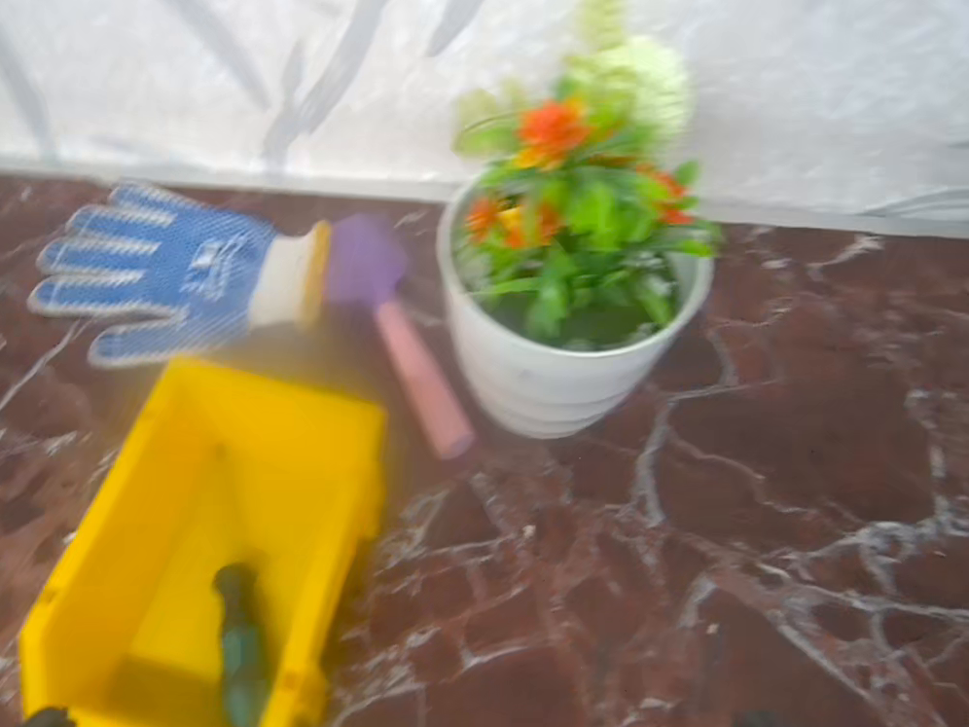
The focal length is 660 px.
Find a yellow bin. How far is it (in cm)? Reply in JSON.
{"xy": [246, 475], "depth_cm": 40.2}
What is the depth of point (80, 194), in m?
0.546
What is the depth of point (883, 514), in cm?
36.6
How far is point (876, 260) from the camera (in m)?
0.458
